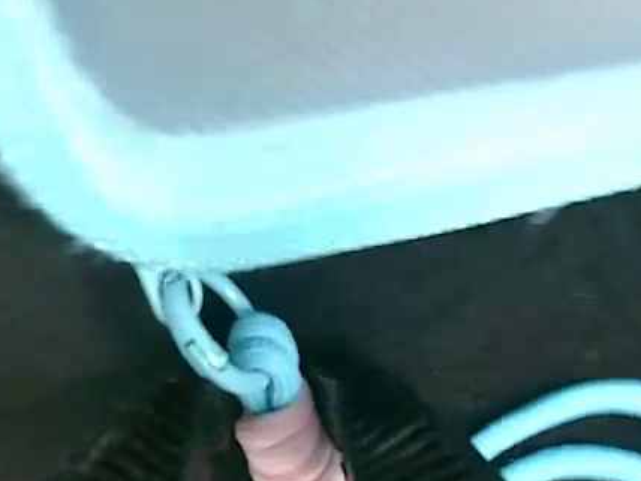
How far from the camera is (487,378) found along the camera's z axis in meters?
0.131

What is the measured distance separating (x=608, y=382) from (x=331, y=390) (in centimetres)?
6.2

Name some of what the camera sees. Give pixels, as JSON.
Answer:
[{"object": "blue cord", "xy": [608, 462]}, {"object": "slider ring", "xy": [192, 313]}]

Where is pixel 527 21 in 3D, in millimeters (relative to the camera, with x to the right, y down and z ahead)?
(30, -31, 100)

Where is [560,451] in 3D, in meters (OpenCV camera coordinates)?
(0.050, 0.044, 0.140)

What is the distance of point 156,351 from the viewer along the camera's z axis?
0.384 ft

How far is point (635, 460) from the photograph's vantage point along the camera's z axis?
0.468 feet

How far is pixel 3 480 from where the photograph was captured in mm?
124

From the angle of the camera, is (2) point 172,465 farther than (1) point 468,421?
No

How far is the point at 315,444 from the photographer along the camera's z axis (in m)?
0.113

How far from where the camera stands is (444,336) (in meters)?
0.126

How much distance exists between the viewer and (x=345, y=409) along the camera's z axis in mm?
104

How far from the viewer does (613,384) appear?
13.5 centimetres

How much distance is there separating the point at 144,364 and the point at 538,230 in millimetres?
73

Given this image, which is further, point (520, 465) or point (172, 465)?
point (520, 465)

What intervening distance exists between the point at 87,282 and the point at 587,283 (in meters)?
0.089

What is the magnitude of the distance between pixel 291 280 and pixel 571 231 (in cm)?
5.0
